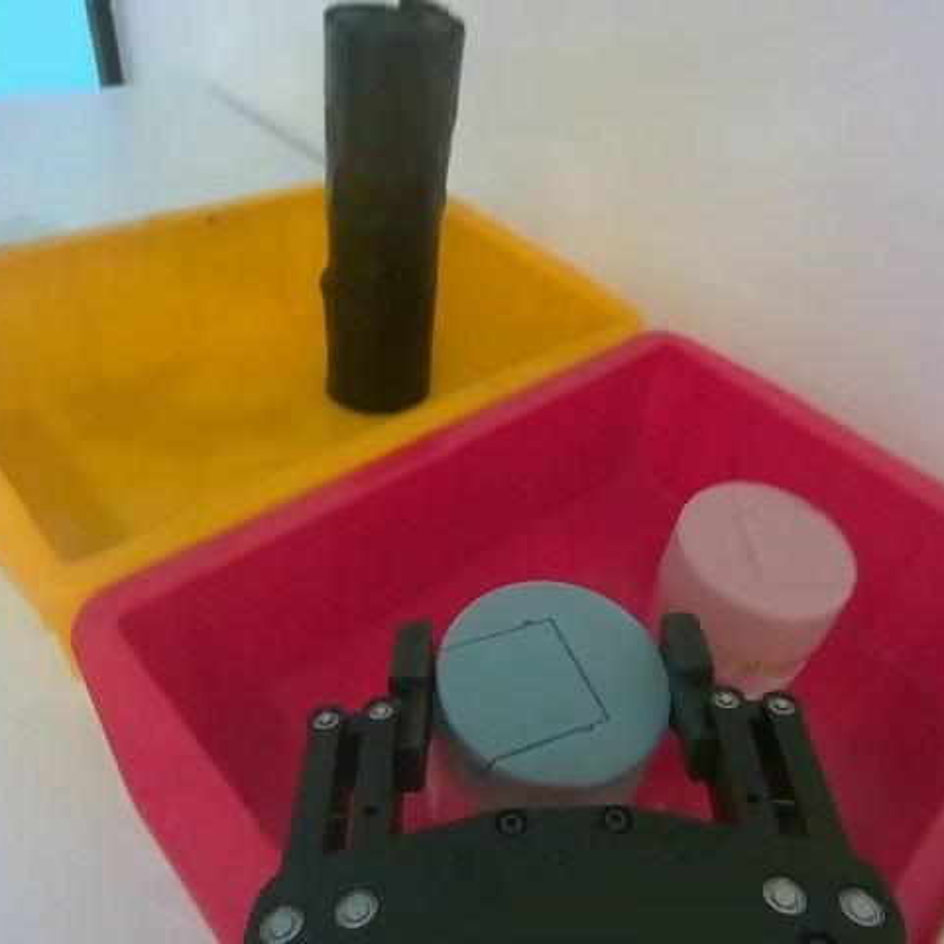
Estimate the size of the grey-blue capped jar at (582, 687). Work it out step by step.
Real size: about 4.7 cm
Edges: (437, 687), (667, 687)
Size in pixels = 667 - 437 = 230 px
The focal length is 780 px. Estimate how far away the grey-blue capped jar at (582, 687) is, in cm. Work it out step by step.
Depth = focal length * real size / size in pixels = 780 * 4.7 / 230 = 15.9 cm
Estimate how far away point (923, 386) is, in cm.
29.5
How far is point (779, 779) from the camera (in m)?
0.135
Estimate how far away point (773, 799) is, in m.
0.133
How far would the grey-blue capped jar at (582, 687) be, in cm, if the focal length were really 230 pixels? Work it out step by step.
Depth = focal length * real size / size in pixels = 230 * 4.7 / 230 = 4.7 cm
